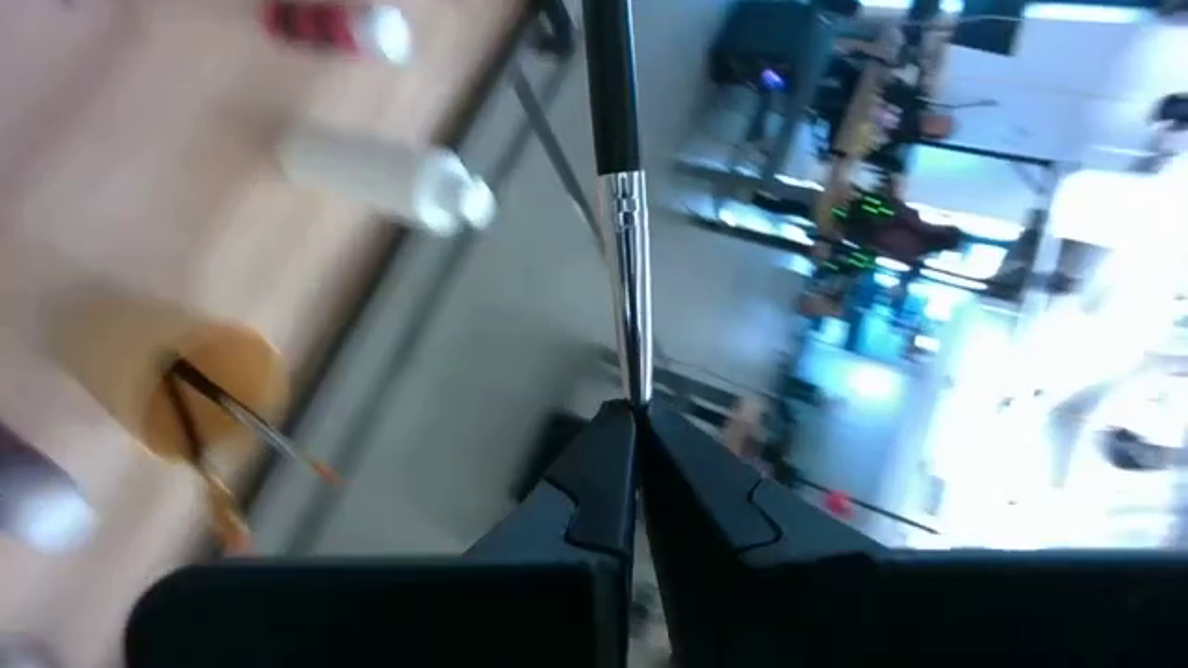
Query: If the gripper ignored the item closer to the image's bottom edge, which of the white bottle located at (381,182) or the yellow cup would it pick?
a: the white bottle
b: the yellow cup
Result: a
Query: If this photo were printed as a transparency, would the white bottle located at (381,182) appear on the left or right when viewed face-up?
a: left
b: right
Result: a
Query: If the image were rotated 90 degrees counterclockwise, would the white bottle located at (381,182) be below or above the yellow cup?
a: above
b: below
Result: a
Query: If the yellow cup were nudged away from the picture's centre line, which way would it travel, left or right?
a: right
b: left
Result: b
